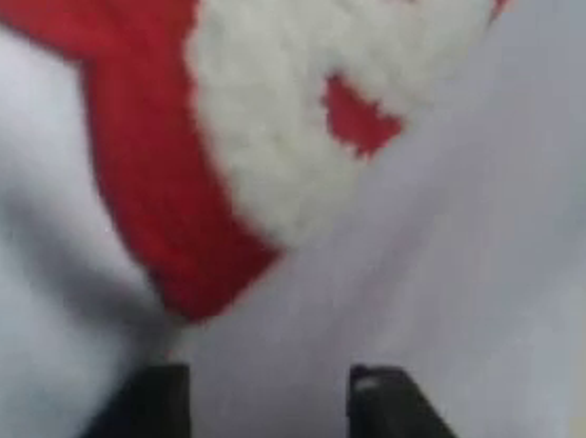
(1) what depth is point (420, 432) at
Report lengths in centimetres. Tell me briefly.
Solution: Point (420, 432) sits about 10.0 centimeters away.
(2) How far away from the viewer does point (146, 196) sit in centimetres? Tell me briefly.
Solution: Estimated at 9.5 centimeters.
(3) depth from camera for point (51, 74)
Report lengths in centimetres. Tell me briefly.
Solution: Close to 8.6 centimeters.
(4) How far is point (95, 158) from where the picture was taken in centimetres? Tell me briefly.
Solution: Around 9.0 centimeters.
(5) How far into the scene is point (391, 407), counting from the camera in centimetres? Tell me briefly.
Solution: It's roughly 10.5 centimeters from the lens.
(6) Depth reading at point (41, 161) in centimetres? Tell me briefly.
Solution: I'd say 8.6 centimeters.
